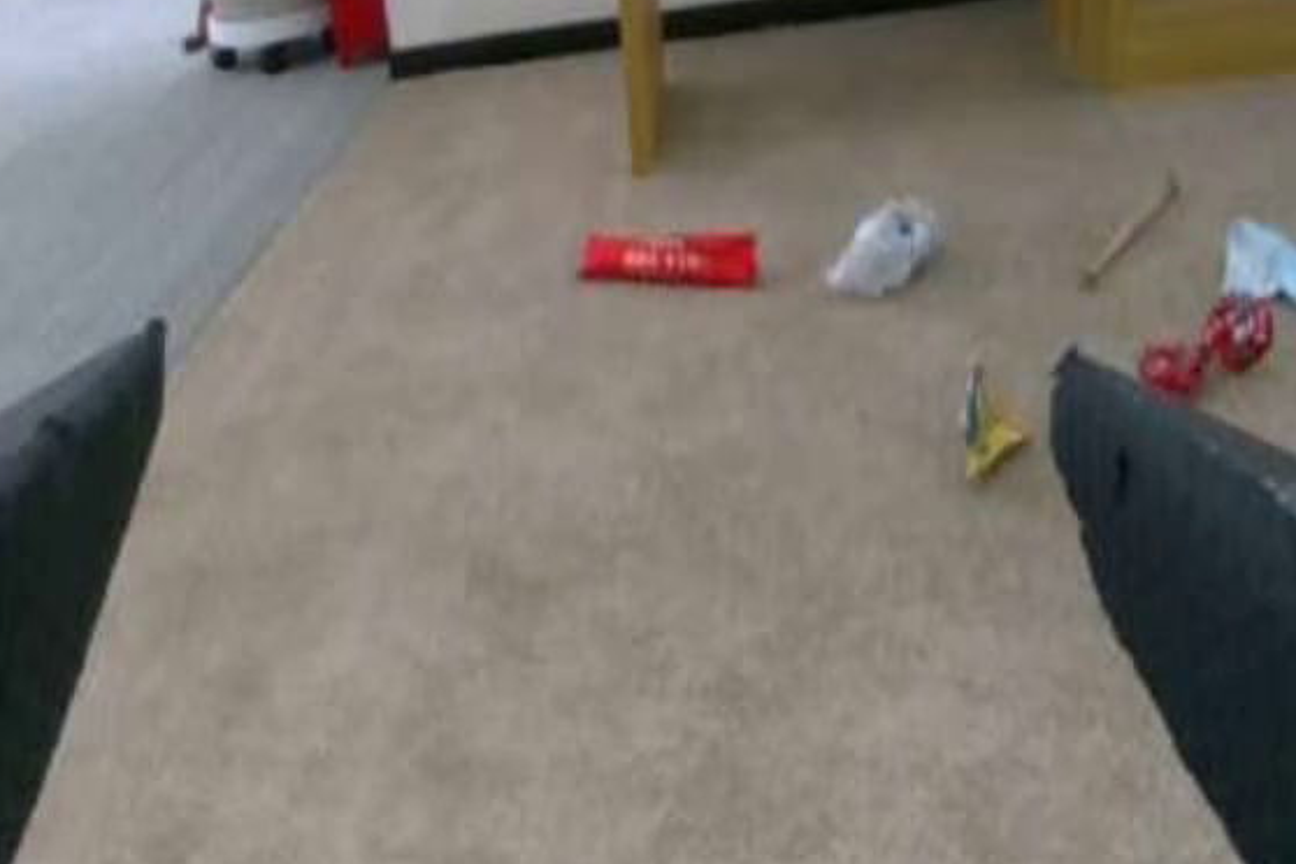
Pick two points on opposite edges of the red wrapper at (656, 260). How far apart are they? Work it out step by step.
Real size ~ 21.0 cm
Edge pixels: (581, 260), (756, 260)
Apparent size = 756 - 581 = 175 px
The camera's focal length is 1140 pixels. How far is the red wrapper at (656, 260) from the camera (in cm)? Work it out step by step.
Depth = focal length * real size / apparent size = 1140 * 21.0 / 175 = 136.8 cm
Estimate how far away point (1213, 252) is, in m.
1.19
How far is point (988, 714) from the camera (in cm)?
76.1
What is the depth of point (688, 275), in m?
1.33
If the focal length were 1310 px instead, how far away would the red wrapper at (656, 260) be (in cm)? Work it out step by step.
Depth = focal length * real size / apparent size = 1310 * 21.0 / 175 = 157.2 cm
